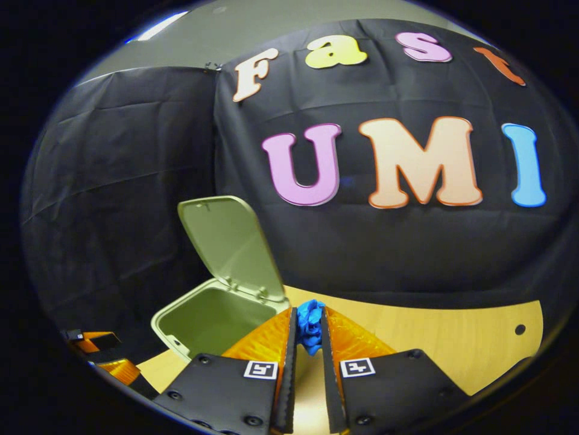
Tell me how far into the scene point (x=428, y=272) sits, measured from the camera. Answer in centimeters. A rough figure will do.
Around 54 cm.

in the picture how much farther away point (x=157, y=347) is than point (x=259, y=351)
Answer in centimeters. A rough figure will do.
Point (x=157, y=347) is farther by 42 cm.

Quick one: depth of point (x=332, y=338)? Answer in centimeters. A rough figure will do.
The depth is 9 cm.

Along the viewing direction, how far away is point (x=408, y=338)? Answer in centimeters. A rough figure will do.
Around 34 cm.

